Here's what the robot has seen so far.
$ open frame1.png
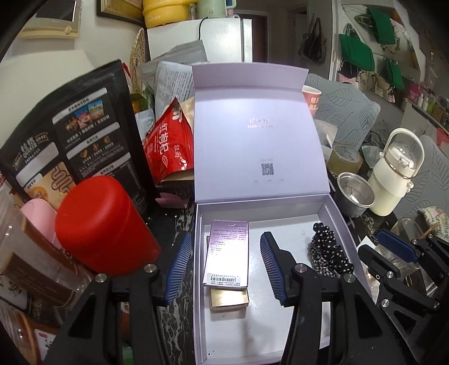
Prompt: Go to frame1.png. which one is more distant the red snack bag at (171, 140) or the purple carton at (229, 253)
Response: The red snack bag.

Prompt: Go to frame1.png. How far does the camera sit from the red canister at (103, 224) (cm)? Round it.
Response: Around 12 cm.

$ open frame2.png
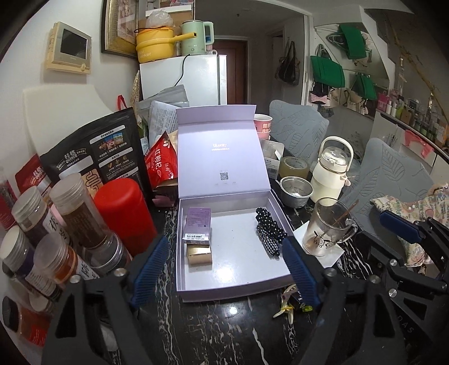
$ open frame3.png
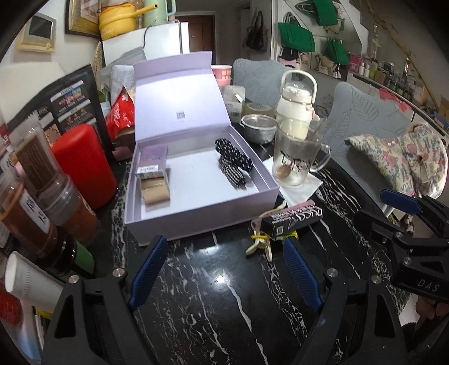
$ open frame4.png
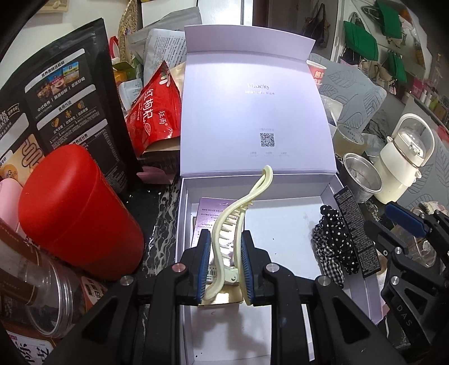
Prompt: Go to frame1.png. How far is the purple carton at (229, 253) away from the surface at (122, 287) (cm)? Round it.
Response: Around 14 cm.

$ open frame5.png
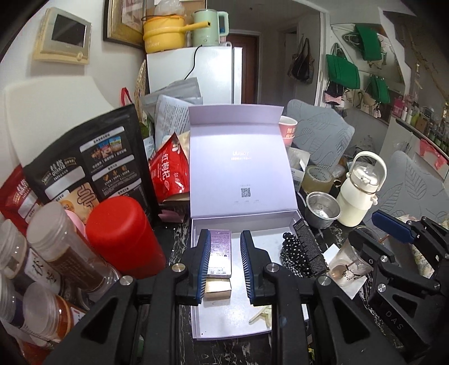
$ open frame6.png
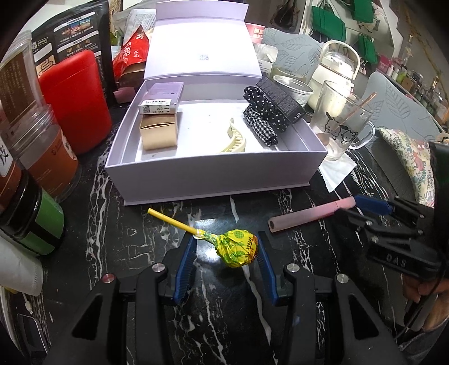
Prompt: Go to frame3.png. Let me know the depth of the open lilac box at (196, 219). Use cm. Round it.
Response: Around 23 cm.

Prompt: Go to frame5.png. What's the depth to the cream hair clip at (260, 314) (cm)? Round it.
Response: Around 22 cm.

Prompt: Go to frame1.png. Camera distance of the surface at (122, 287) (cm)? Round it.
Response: Around 6 cm.

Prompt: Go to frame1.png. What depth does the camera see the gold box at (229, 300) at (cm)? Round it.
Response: Around 17 cm.

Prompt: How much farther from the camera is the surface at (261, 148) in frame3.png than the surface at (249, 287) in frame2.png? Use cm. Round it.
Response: 17 cm.

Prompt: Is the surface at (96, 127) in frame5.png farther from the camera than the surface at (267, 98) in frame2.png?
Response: No.

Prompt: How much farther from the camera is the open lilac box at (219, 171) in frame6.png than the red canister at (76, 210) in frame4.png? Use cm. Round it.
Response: 6 cm.

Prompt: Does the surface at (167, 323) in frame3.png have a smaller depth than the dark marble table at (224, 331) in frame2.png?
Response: Yes.

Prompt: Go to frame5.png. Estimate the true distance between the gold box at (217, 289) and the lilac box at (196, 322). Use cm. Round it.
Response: Around 6 cm.

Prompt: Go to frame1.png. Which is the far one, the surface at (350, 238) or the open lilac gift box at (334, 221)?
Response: The open lilac gift box at (334, 221).

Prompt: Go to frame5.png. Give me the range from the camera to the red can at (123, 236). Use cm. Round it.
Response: Around 19 cm.

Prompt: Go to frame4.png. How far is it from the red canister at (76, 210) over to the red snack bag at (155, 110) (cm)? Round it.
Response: Around 18 cm.

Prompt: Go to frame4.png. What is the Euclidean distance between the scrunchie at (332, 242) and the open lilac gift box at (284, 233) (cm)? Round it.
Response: Around 7 cm.

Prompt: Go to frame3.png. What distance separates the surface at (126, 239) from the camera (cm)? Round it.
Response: Around 24 cm.

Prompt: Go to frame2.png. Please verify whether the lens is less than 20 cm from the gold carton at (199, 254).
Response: No.

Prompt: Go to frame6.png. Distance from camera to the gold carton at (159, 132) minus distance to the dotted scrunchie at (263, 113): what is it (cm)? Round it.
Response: Around -4 cm.

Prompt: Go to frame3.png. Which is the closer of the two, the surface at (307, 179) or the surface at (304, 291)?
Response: The surface at (304, 291).

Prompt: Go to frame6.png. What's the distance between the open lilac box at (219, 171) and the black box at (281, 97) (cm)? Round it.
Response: Around 15 cm.

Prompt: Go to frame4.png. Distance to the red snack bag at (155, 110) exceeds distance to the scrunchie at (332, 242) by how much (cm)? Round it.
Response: Around 5 cm.

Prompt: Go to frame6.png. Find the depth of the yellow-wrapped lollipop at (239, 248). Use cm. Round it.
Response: Around 10 cm.

